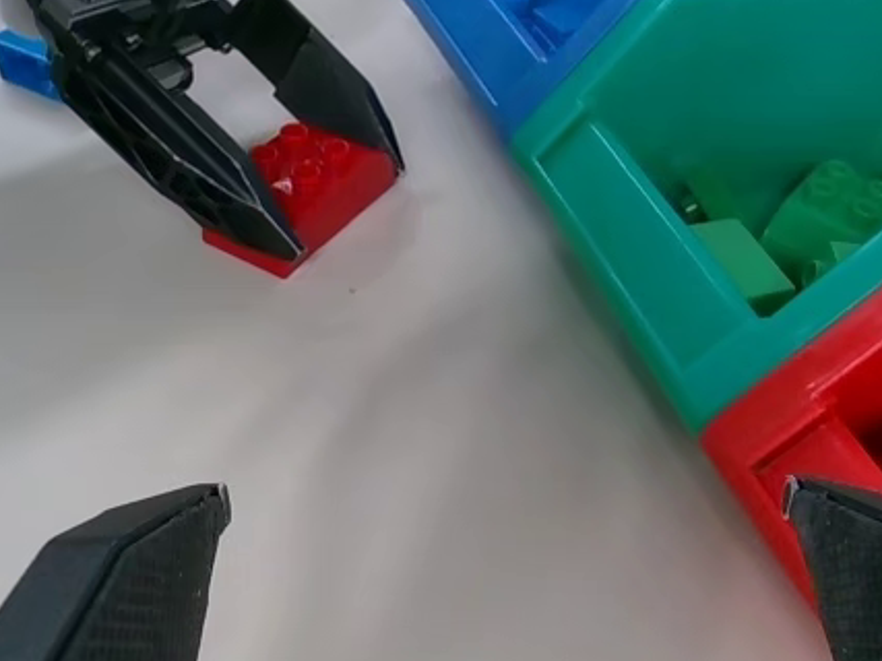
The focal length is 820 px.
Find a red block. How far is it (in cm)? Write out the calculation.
Pixel: (325, 180)
Edge pixels: (253, 149), (332, 239)
Size in the image = √((332 - 253)² + (239 - 149)²) = 120 px
True size ≈ 3.5 cm
Depth = focal length · true size / size in the image = 820 · 3.5 / 120 = 23.9 cm
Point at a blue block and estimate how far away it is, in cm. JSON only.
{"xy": [513, 15], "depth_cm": 26.5}
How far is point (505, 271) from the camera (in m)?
0.26
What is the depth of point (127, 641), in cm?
7.1
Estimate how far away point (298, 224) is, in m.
0.24
